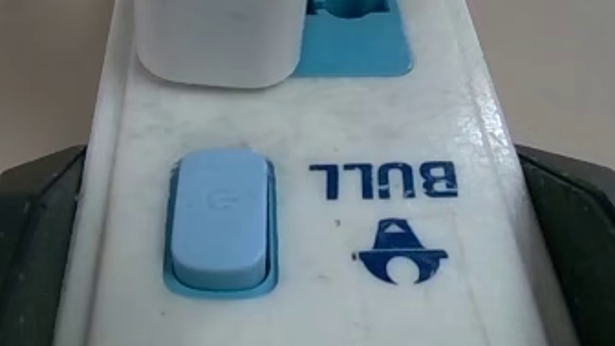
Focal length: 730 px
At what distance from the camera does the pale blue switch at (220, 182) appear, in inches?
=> 3.5 in
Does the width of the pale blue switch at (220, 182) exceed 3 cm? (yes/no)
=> No
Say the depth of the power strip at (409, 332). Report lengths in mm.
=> 79 mm
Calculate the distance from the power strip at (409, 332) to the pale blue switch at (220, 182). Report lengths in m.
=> 0.028 m
